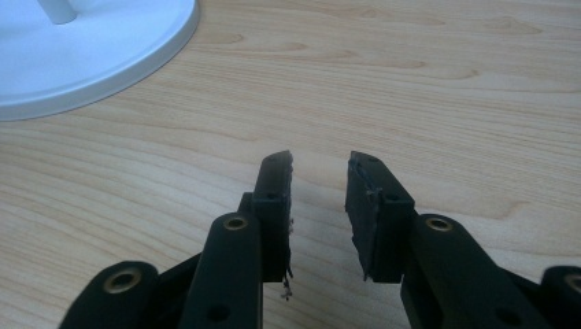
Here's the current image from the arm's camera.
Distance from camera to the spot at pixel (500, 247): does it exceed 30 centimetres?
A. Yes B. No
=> B. No
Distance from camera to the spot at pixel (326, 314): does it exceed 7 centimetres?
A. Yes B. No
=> A. Yes
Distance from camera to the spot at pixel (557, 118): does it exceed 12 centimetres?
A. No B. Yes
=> B. Yes
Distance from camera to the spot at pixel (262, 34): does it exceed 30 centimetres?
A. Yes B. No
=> B. No
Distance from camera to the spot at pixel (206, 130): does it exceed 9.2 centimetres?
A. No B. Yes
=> B. Yes
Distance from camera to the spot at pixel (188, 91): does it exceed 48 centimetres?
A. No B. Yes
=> A. No
